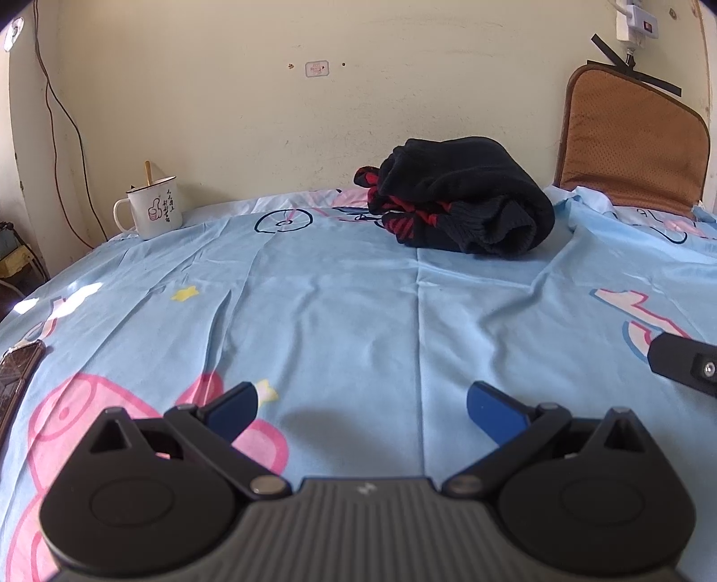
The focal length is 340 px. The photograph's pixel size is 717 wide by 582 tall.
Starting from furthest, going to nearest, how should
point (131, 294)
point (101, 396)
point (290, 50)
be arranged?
point (290, 50), point (131, 294), point (101, 396)

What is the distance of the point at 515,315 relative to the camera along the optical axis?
211mm

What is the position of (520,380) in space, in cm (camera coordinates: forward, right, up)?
(16.3, 8.3, -3.9)

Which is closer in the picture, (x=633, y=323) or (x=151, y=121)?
(x=633, y=323)

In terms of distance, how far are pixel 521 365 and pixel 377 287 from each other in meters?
0.12

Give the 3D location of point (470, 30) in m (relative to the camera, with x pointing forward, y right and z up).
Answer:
(0.322, 0.143, 0.381)

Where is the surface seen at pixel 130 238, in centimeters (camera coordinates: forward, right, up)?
(43.3, -38.2, 11.2)

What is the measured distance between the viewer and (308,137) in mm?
438

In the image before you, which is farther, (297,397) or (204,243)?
(204,243)

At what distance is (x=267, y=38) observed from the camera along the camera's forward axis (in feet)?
1.16

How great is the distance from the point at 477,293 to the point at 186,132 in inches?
20.15

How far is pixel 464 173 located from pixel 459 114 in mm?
190

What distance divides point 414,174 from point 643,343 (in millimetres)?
243

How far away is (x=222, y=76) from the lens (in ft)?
1.27

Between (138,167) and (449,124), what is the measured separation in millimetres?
541

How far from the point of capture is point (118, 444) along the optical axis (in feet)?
0.23

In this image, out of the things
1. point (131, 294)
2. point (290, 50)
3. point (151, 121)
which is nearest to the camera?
point (131, 294)

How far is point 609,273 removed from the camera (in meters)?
0.24

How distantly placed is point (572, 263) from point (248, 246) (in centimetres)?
32.9

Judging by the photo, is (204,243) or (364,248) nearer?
(364,248)

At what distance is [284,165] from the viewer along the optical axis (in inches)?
18.27

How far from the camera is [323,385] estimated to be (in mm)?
172

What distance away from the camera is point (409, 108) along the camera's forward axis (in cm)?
40.3
